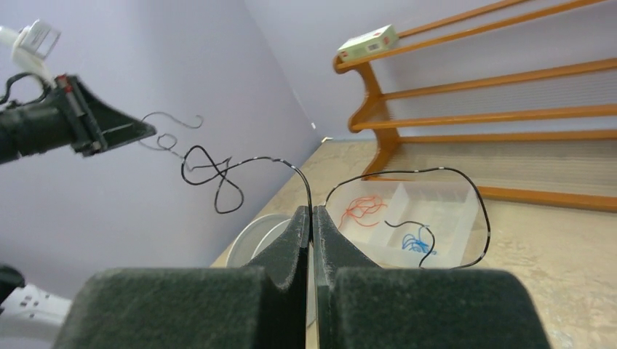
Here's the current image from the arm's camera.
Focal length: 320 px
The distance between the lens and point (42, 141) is 366mm.
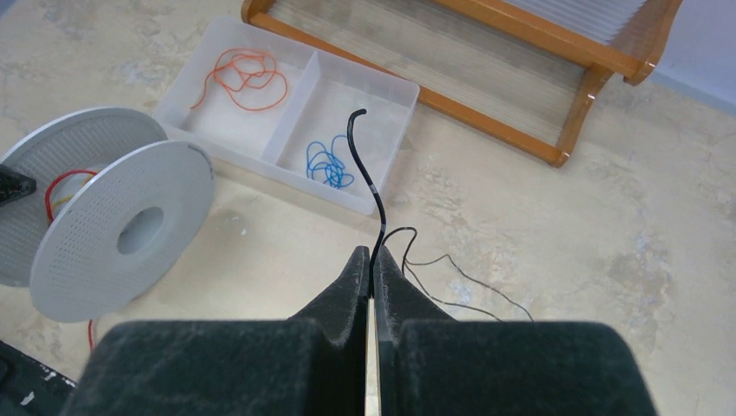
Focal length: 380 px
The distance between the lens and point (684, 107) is 554mm.
